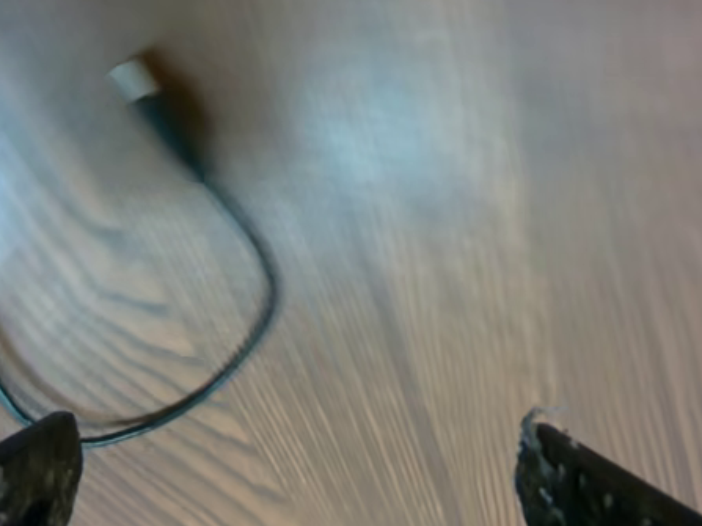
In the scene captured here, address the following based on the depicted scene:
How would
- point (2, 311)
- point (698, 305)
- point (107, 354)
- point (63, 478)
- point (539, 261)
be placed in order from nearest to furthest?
point (63, 478) → point (2, 311) → point (107, 354) → point (539, 261) → point (698, 305)

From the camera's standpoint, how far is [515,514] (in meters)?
0.336

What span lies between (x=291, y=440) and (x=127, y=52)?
194 mm

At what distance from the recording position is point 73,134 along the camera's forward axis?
0.563 ft

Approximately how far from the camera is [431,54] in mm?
191

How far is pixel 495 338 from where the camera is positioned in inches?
10.35

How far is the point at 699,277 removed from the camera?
10.94 inches

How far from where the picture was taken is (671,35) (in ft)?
0.697

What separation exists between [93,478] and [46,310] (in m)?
0.098

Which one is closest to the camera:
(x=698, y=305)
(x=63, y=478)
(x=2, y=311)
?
(x=63, y=478)

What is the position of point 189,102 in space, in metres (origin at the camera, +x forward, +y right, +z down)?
(0.177, -0.058, -0.057)

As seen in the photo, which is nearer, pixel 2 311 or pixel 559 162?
pixel 2 311

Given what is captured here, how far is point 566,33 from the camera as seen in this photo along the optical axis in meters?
0.201

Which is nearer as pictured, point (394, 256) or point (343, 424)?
point (394, 256)

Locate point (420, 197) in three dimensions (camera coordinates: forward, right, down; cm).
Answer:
(21.7, 2.8, -2.8)

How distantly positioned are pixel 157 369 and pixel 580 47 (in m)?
0.220

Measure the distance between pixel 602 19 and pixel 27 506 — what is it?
23.4 cm

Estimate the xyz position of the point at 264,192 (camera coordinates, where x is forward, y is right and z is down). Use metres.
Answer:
(0.199, -0.034, -0.028)

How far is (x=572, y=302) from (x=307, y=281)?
0.448 feet

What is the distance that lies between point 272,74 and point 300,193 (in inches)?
1.83

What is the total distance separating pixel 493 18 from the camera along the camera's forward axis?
192 millimetres

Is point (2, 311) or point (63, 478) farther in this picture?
point (2, 311)

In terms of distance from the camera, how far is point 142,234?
0.194 m
